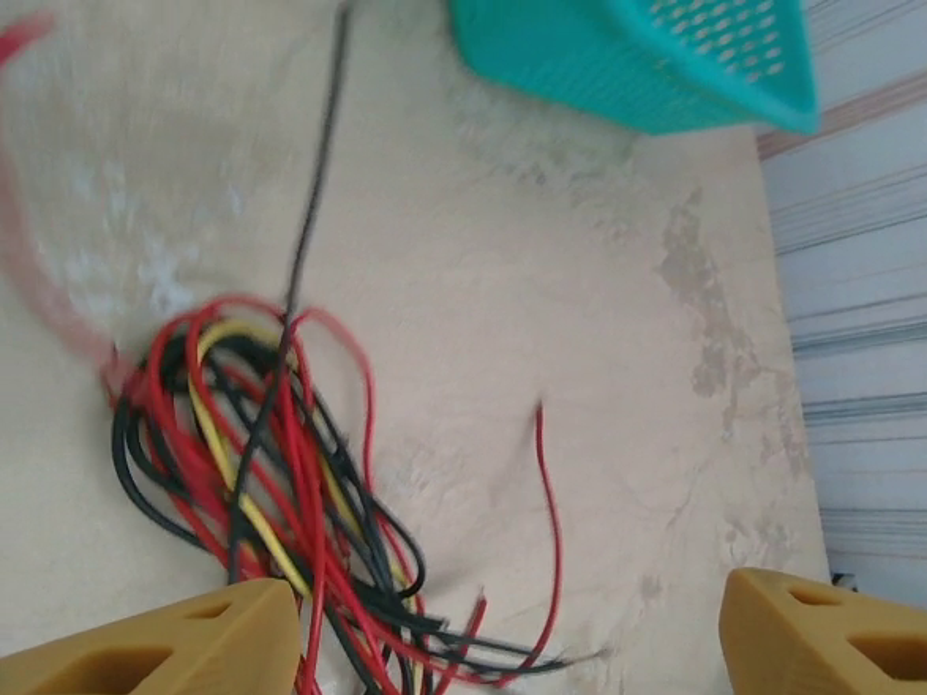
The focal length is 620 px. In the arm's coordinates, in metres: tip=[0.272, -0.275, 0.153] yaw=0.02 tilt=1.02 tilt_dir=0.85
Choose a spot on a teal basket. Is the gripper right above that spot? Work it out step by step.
Teal basket: at (660, 67)
Going straight down, the gripper lands at: (163, 554)
Error right in the image ≈ 0.141 m
Error up in the image ≈ 0.202 m
Image right, in the arm's axes = (cos(yaw), sin(yaw)) = (cos(0.02), sin(0.02)) = (1.000, 0.020)
Image up, in the arm's axes = (-sin(yaw), cos(yaw)) = (-0.020, 1.000)
Move = error right × image right + error up × image up = 0.141 × (1.000, 0.020) + 0.202 × (-0.020, 1.000) = (0.137, 0.205) m
New position = tip + move = (0.272, -0.275) + (0.137, 0.205) = (0.409, -0.070) m
Length of the move = √(0.137² + 0.205²) = 0.247 m
Lined up (within 0.02 m)? 0.247 ≥ 0.02, so no
